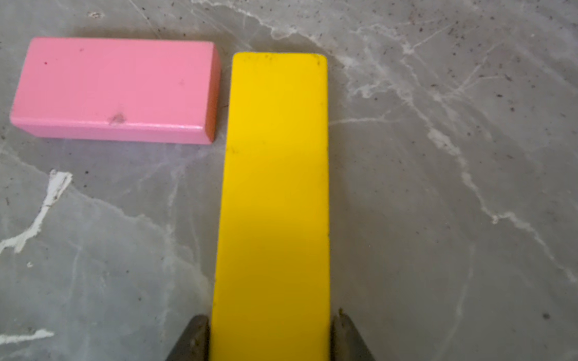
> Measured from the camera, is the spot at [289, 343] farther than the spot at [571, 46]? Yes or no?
No
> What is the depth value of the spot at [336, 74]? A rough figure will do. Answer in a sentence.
Looking through the camera, the spot at [336, 74] is about 120mm away.
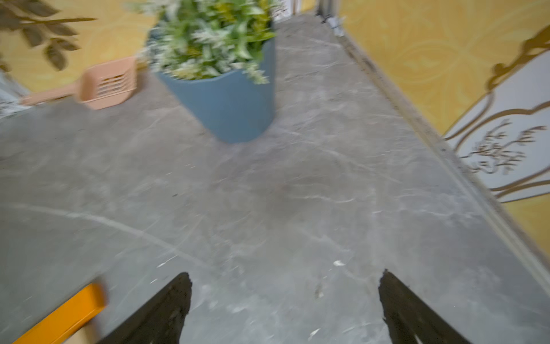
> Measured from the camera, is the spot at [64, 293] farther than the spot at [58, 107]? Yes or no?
No
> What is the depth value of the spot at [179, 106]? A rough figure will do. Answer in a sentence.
Looking through the camera, the spot at [179, 106] is about 332mm away.
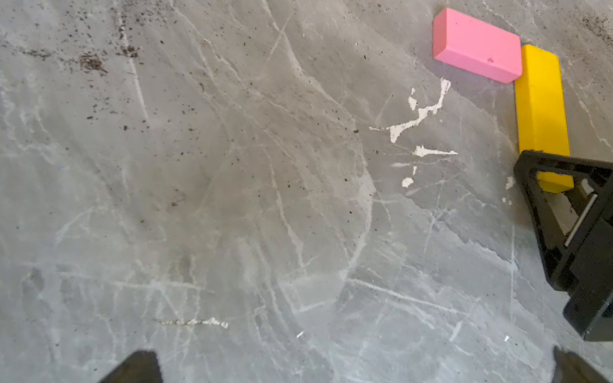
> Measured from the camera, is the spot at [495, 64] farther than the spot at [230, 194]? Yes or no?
Yes
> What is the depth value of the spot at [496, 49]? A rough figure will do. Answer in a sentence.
Looking through the camera, the spot at [496, 49] is about 239mm away.
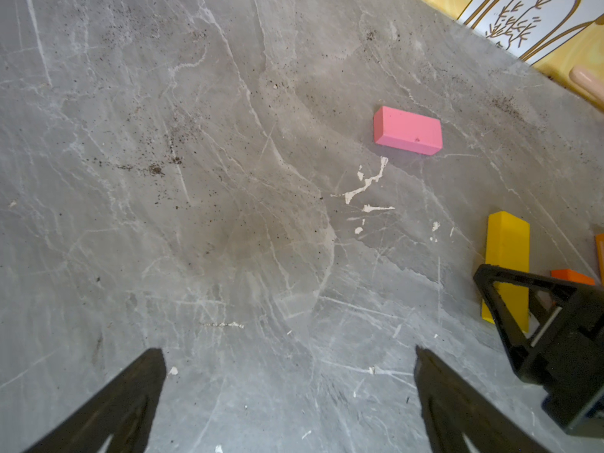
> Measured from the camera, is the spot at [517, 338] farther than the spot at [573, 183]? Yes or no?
No
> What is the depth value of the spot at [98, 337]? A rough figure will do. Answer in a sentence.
Looking through the camera, the spot at [98, 337] is about 146mm away.
